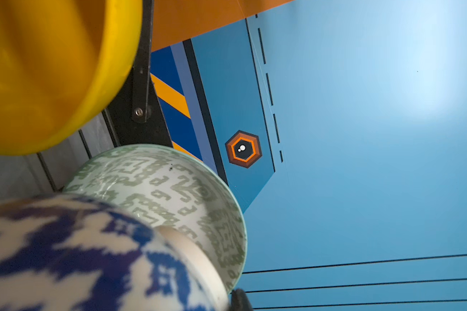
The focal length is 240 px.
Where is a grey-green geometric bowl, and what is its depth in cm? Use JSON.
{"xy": [149, 178], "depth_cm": 18.4}
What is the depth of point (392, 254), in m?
0.323
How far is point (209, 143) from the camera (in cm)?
31.7
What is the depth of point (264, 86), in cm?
28.1
